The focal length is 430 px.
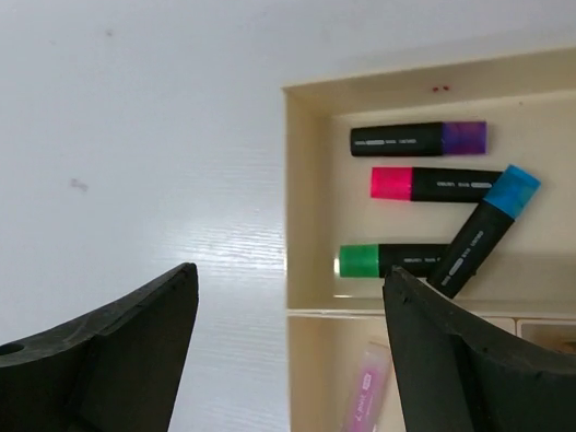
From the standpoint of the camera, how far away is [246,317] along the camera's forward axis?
391 millimetres

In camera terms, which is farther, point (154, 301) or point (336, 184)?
point (336, 184)

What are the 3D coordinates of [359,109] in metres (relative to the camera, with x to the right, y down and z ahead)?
(0.060, -0.089, 0.358)

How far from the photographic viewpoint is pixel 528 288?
31.1 cm

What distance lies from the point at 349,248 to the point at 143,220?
217mm

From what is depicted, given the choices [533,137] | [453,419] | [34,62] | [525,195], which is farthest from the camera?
[34,62]

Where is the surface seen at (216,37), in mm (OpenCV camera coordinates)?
(-69, -174, 423)

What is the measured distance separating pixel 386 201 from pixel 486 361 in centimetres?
29.2

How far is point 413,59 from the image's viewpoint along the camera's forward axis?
35.6 centimetres

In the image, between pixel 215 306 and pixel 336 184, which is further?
pixel 215 306

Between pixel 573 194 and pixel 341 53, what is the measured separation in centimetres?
21.9

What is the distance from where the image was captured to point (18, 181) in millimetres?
502

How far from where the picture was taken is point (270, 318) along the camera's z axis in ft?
1.258

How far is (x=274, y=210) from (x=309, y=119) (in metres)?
0.087

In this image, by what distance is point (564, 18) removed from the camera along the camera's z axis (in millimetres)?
318

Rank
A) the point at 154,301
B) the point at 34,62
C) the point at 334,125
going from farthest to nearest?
the point at 34,62, the point at 334,125, the point at 154,301

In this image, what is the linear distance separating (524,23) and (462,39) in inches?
1.82

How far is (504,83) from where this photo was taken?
0.993 feet

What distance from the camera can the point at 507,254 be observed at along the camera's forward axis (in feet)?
1.041

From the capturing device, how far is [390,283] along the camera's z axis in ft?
0.444

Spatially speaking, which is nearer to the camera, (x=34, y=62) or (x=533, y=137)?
(x=533, y=137)

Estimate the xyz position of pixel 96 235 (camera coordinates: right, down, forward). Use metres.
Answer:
(-0.200, 0.021, 0.457)

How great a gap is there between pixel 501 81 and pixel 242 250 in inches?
9.95
